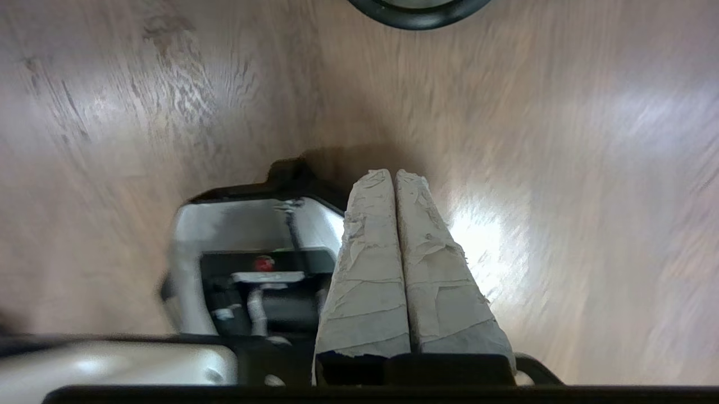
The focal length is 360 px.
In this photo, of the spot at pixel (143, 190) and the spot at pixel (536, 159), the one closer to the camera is the spot at pixel (536, 159).
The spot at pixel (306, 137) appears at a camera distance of 790 mm.
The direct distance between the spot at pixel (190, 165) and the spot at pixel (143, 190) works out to 174 mm.
